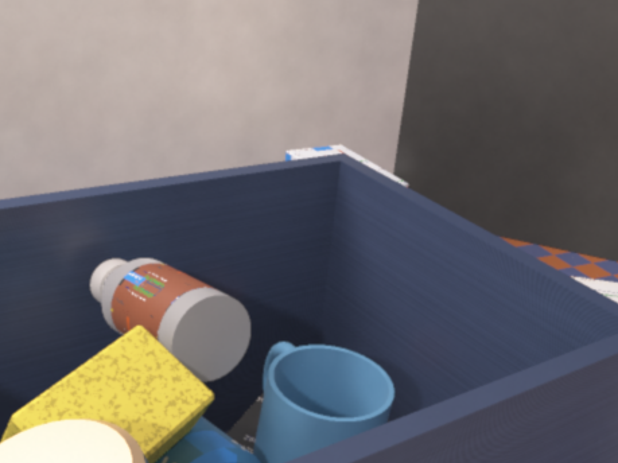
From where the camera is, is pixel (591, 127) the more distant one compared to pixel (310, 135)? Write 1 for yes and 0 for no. 0
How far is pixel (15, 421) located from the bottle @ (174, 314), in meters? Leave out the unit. 0.098
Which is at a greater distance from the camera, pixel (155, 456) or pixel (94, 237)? pixel (94, 237)
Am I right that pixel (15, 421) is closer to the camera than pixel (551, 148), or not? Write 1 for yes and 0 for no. 1
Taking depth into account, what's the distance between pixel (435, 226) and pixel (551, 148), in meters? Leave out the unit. 0.211
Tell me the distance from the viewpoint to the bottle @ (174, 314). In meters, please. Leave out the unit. 0.490
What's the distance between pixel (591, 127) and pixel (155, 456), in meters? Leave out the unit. 0.470
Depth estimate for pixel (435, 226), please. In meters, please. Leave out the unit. 0.609
